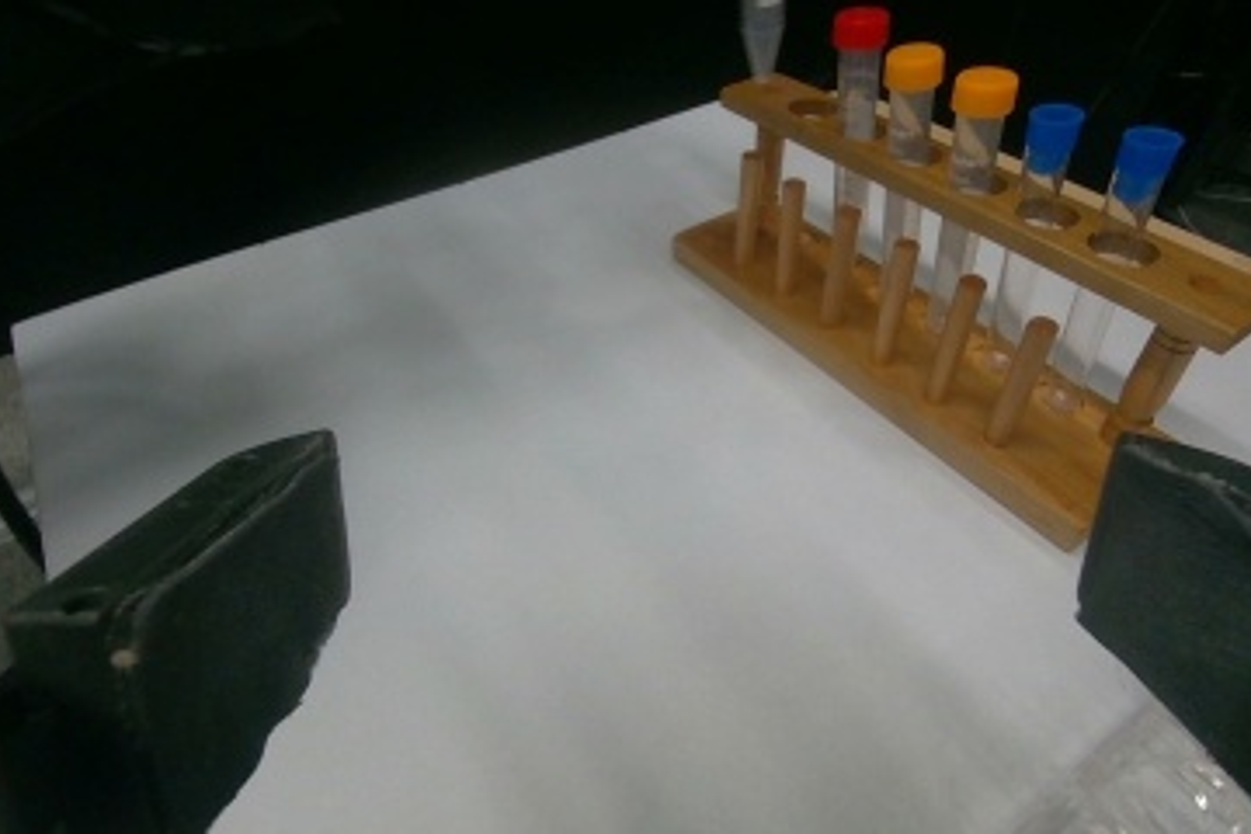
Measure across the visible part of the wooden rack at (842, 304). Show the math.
Actual size ≈ 23.2 cm
Edges: (723, 89), (1157, 409)
Apparent size = sqrt((1157 - 723)^2 + (409 - 89)^2) = 539 px
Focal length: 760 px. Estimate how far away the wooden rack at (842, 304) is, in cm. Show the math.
Depth = focal length * actual size / apparent size = 760 * 23.2 / 539 = 32.7 cm
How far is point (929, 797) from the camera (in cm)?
21.4
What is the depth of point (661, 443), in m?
0.316
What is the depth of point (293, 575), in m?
0.075
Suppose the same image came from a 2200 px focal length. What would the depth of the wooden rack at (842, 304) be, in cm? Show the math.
Depth = focal length * actual size / apparent size = 2200 * 23.2 / 539 = 94.7 cm
